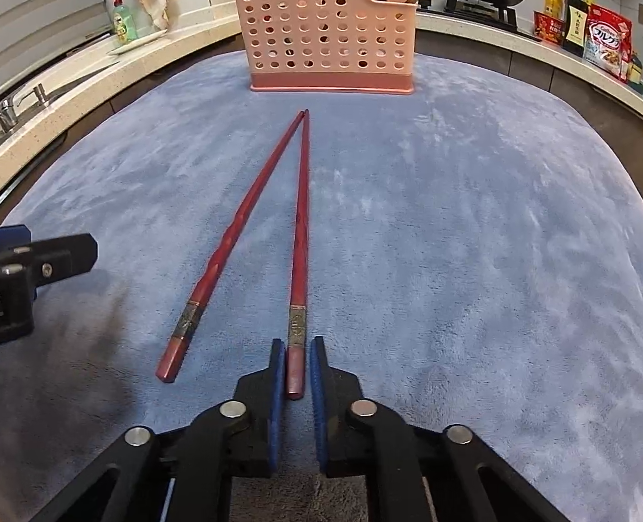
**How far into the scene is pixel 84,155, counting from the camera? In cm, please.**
26.9

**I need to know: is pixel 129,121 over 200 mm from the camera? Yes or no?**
Yes

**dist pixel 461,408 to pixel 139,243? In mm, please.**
195

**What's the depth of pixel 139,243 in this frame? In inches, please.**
6.7

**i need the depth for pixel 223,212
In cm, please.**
18.1

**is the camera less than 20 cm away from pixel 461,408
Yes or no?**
Yes

